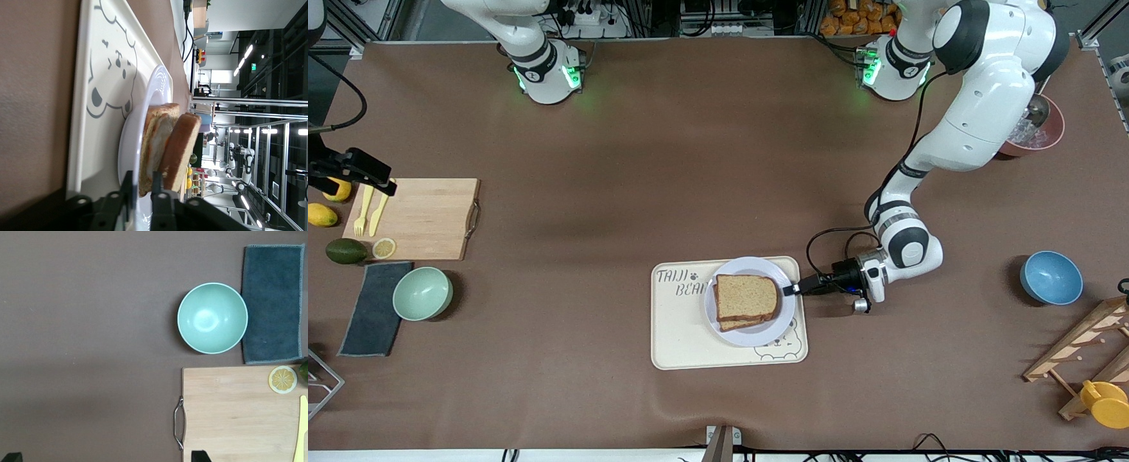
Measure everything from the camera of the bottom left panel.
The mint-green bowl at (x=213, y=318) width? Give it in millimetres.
133
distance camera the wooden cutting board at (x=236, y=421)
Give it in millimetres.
592
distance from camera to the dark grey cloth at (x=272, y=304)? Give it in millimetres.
580
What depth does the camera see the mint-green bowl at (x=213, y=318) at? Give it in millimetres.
574
